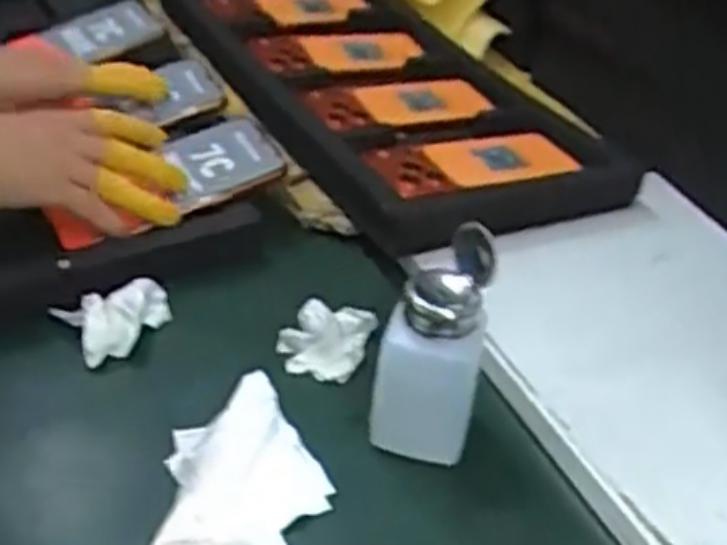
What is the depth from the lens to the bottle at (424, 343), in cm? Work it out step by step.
Edge pixels: (469, 222), (425, 463)
Actual size across the view ≈ 13.3 cm
Size in pixels = √((469 - 425)² + (463 - 222)²) = 245 px
Focal length ≈ 990 px
Depth = focal length · actual size / size in pixels = 990 · 13.3 / 245 = 53.7 cm
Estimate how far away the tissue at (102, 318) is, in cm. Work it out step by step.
Edge pixels: (62, 321), (161, 286)
Actual size across the view ≈ 6.5 cm
Size in pixels = √((161 - 62)² + (321 - 286)²) = 105 px
Depth = focal length · actual size / size in pixels = 990 · 6.5 / 105 = 61.3 cm
